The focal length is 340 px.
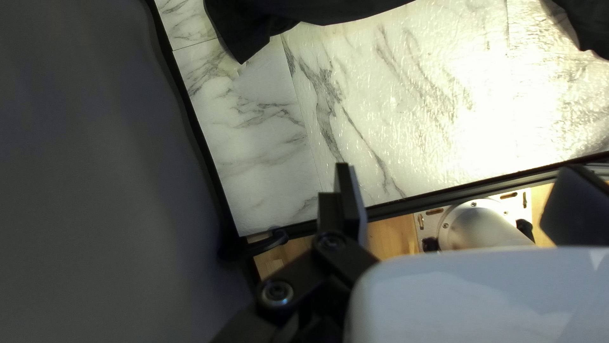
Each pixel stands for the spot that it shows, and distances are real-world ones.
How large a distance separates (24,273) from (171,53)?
0.348 m

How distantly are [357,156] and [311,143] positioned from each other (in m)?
0.074

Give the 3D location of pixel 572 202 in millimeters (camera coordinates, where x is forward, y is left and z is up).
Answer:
(132, -100, -8)

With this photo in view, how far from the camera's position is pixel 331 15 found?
0.455 metres

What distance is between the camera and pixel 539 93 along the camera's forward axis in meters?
0.505

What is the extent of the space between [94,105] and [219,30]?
7.82 inches

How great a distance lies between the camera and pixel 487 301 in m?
0.071

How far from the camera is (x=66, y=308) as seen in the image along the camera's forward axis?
11.01 inches

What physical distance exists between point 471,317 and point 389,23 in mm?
485

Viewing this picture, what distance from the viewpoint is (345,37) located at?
0.487m

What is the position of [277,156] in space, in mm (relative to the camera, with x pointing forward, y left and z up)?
(546, 46, 40)

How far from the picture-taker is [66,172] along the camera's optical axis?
11.93 inches

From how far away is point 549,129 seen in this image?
52.1 cm

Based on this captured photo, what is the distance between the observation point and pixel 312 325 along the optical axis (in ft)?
0.356

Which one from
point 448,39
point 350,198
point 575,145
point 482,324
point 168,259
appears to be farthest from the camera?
point 575,145

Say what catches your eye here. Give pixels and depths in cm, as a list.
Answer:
- wooden strip (390, 236): 59.0 cm

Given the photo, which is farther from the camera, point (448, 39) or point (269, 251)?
point (269, 251)

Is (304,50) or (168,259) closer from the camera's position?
(168,259)
